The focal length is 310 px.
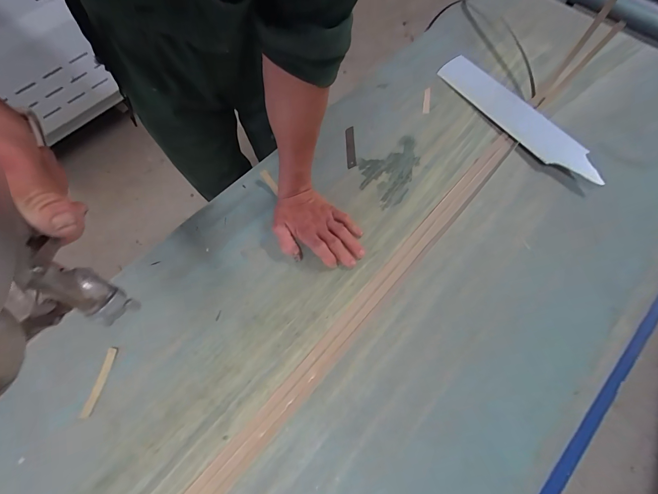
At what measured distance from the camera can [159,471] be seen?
0.419m

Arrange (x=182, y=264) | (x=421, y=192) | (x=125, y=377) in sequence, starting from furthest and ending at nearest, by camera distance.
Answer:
(x=421, y=192), (x=182, y=264), (x=125, y=377)

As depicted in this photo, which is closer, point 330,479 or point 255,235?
point 330,479

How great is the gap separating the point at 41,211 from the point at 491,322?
0.575 meters

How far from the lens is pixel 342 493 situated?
40.8cm

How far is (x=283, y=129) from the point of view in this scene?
42.9cm

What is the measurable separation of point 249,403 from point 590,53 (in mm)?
904

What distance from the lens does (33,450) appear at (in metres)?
0.423

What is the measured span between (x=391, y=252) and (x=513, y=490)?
36.8 cm

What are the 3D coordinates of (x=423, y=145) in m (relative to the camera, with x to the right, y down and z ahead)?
(0.194, -0.209, 0.629)

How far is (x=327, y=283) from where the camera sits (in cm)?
51.1

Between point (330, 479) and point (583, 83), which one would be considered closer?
point (330, 479)

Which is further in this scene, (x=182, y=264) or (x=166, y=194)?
(x=166, y=194)

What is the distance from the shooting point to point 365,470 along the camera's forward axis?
0.418 metres

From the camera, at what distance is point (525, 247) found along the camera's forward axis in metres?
0.538

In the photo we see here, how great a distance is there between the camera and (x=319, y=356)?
18.68 inches

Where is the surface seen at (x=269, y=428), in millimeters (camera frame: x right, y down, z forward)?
(-85, 259, 435)

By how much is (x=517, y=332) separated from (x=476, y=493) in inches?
9.34

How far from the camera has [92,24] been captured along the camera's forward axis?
45.1 centimetres

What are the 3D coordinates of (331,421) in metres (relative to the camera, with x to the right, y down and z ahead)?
(0.004, 0.251, 0.440)

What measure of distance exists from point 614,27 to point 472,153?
35.5cm

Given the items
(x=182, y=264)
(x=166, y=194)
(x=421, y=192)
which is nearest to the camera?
(x=182, y=264)

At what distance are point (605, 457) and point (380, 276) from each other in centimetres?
103.2
